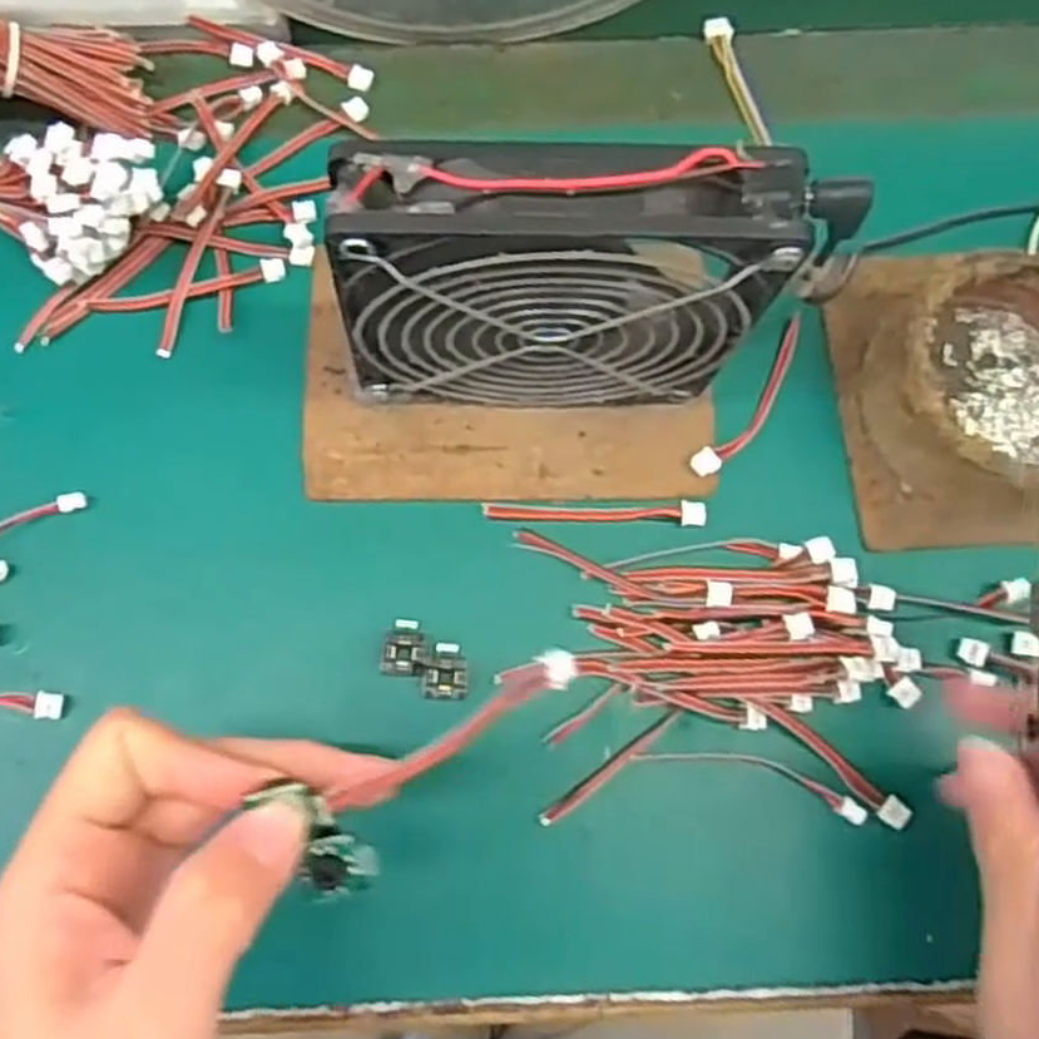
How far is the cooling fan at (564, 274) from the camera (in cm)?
28.9
